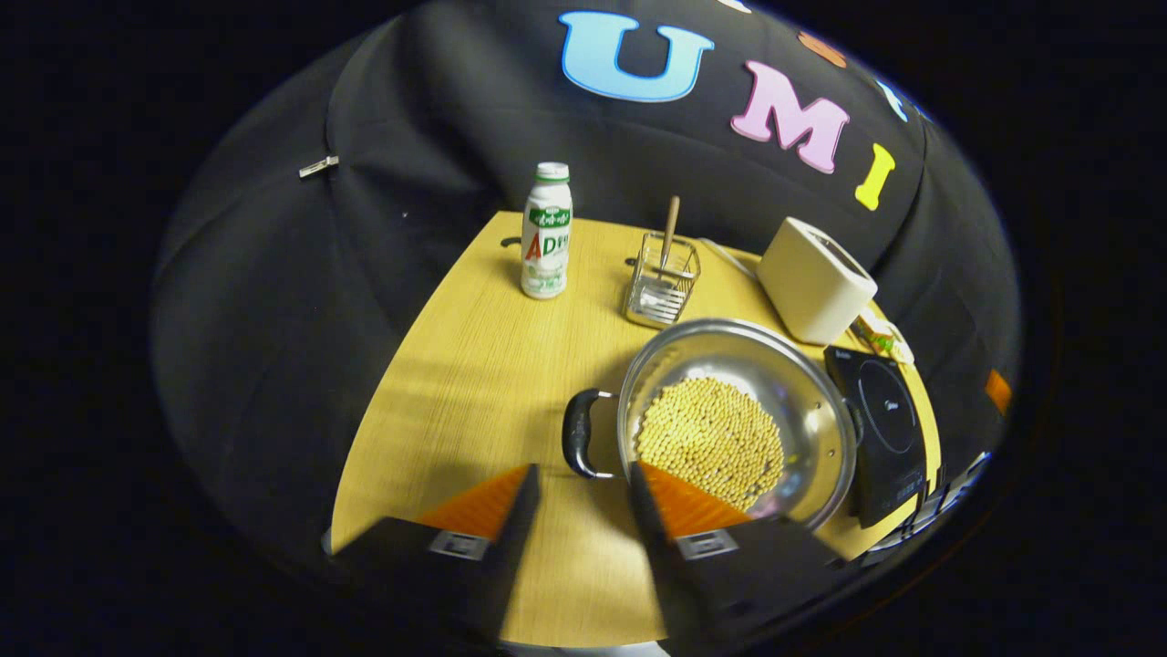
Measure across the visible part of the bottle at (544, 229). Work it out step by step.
Real span ≈ 5.6 cm
Endpoints: (522, 228), (569, 232)
Span in pixels = √((569 - 522)² + (232 - 228)²) = 47 px
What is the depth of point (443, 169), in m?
0.509
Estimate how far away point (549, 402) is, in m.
0.284
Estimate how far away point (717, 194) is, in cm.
60.9
